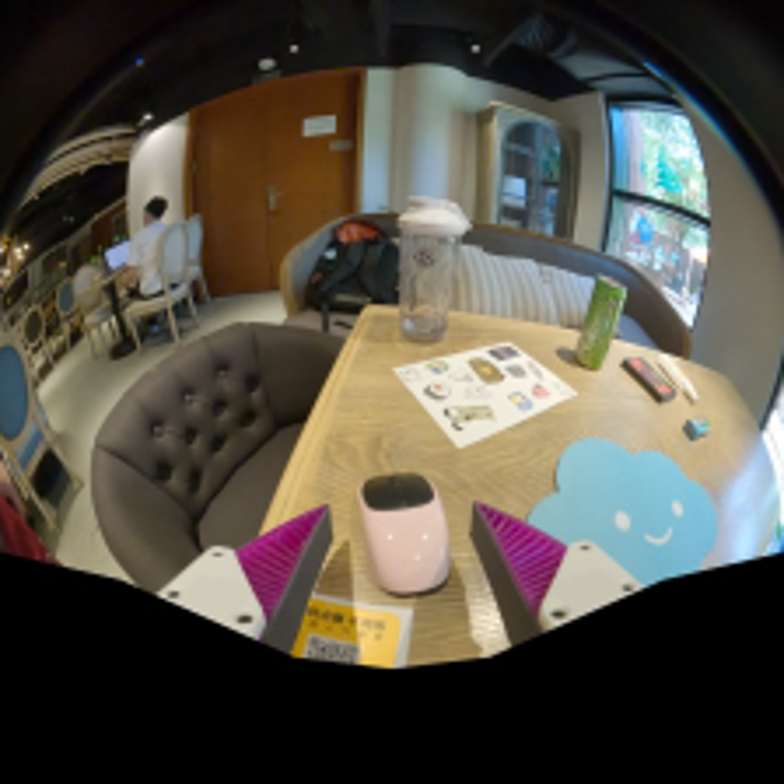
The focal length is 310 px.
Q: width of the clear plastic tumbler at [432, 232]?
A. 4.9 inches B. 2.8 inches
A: B.
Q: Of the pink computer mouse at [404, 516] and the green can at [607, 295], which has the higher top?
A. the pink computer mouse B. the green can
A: B.
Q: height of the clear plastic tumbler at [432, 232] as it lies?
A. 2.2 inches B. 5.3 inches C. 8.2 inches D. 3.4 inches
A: C.
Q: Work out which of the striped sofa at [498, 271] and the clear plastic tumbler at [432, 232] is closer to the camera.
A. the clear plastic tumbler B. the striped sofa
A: A.
